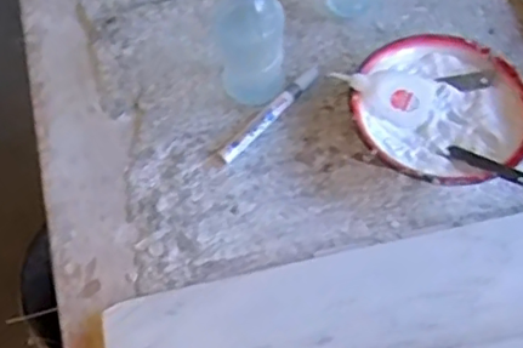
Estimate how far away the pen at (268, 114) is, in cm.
71.7
